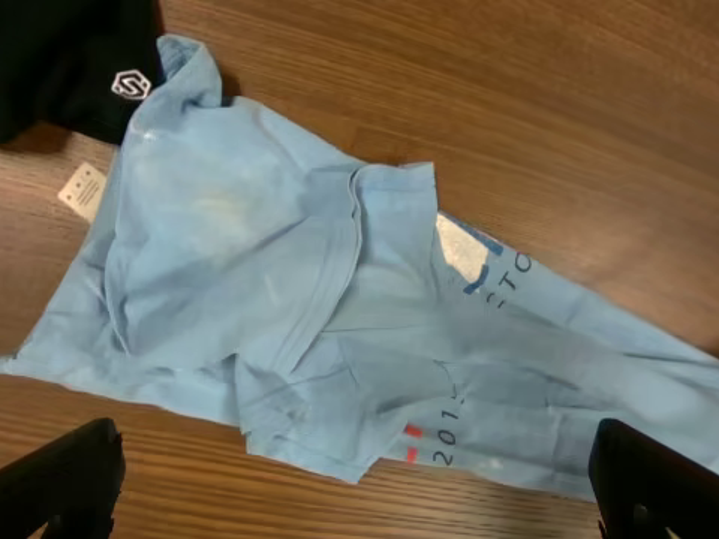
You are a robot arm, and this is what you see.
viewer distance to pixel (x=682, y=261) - 37.7cm
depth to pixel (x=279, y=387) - 30.3cm
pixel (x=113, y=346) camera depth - 26.3cm
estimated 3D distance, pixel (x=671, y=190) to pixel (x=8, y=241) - 44.7cm
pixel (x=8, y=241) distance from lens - 27.2cm
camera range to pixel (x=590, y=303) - 36.4cm
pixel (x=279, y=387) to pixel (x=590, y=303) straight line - 23.7cm
